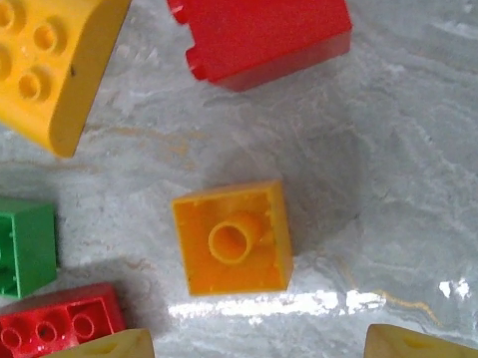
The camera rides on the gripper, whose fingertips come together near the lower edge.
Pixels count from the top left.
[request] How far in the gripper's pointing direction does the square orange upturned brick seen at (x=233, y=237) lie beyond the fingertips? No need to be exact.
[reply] 4 cm.
